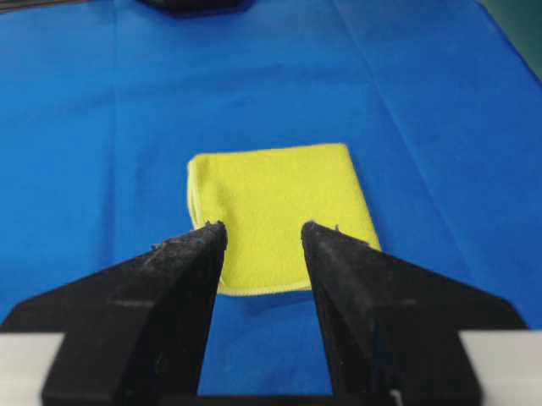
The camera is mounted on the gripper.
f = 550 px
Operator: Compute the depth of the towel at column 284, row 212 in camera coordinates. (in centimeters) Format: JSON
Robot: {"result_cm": 45.6}
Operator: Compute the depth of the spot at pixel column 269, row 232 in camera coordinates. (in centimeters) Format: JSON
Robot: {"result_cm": 44.1}
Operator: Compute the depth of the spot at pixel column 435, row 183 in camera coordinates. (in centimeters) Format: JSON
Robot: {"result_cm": 49.3}
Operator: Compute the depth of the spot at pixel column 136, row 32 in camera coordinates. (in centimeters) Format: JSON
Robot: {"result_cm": 70.0}
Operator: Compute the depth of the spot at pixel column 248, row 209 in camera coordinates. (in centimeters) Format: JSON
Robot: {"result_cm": 45.4}
